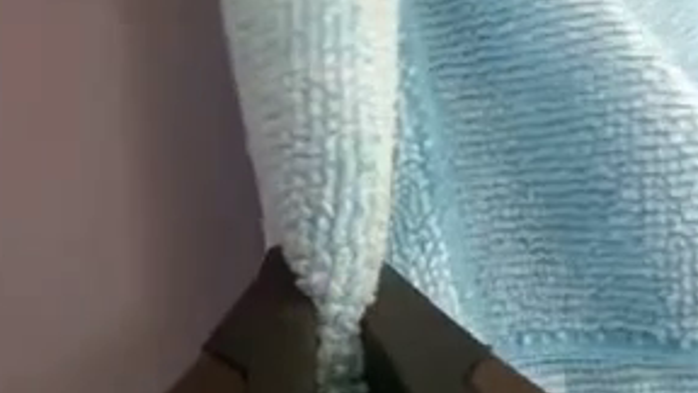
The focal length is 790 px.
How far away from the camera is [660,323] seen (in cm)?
14.0

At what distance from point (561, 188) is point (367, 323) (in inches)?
2.73

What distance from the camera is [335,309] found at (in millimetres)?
88

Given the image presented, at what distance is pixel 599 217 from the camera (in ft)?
0.46

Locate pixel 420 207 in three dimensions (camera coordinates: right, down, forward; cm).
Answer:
(1.1, 0.2, 13.4)

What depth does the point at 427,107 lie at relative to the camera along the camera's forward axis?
140 mm

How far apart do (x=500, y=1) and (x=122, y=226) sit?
0.257ft

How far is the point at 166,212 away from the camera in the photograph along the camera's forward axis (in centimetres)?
12.5

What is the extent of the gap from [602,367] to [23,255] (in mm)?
96

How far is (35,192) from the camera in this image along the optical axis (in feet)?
0.38

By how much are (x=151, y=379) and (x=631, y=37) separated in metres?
0.10

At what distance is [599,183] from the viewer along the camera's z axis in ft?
0.47

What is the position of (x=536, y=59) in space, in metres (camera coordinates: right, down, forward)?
(0.033, -0.025, 0.144)

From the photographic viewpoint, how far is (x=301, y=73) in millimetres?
109

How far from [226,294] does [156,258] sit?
13 mm

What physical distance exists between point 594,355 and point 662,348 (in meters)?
0.01

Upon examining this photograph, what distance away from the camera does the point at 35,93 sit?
12.0cm

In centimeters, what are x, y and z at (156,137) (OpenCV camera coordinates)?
(-3.2, -1.0, 12.7)
